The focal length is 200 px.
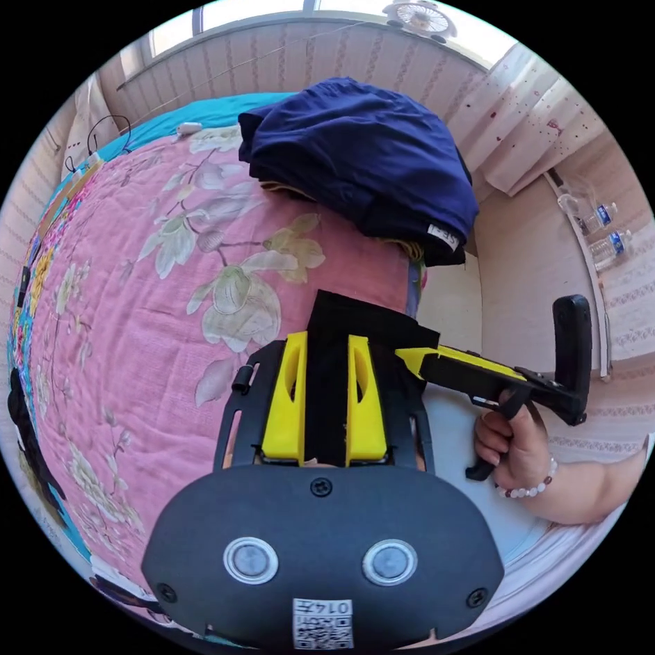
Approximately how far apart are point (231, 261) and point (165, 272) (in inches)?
3.32

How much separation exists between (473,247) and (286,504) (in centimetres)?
142.0

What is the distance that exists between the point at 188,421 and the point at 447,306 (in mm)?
1069

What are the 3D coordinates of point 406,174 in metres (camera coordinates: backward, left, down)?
(-0.127, -0.066, -0.129)

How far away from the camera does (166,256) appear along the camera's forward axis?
17.4 centimetres

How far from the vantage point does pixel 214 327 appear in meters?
0.169

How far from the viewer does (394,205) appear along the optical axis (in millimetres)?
137

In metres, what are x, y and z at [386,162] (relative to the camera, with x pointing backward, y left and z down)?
(-0.125, -0.049, -0.139)

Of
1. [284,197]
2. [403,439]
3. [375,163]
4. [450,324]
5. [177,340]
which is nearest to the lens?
[403,439]

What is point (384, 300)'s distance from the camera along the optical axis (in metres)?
0.191

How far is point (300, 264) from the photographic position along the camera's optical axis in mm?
185

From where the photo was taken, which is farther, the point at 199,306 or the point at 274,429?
the point at 199,306

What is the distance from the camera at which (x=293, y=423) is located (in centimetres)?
6.8

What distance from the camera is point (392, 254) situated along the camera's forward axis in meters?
0.200

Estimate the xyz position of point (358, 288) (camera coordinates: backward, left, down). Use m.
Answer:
(-0.188, -0.030, -0.038)

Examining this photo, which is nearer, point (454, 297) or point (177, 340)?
point (177, 340)

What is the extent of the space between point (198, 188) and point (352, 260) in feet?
0.784

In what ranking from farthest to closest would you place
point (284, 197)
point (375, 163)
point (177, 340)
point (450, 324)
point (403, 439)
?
point (450, 324) > point (284, 197) > point (177, 340) > point (375, 163) > point (403, 439)

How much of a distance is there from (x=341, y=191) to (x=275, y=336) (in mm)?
134

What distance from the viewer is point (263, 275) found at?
7.12 inches

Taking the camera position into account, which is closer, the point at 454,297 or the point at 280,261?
the point at 280,261

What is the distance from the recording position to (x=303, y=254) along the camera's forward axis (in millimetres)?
187

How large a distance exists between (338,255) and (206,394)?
0.186m
